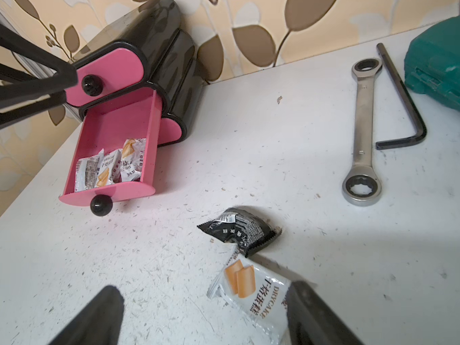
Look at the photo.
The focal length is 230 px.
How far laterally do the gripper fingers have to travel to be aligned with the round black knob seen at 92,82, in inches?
left by 6.7 in
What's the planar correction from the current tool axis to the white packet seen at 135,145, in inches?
left by 4.0 in; down by 1.5 in
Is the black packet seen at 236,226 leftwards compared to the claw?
no
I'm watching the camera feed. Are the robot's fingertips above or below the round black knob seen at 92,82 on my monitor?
below
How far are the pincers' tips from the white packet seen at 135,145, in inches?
about 11.2 in
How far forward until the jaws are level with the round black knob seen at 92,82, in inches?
about 12.1 in
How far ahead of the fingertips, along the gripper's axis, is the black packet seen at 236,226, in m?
about 0.128 m
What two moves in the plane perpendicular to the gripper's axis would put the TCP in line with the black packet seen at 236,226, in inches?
right by 1.5 in; down by 2.7 in
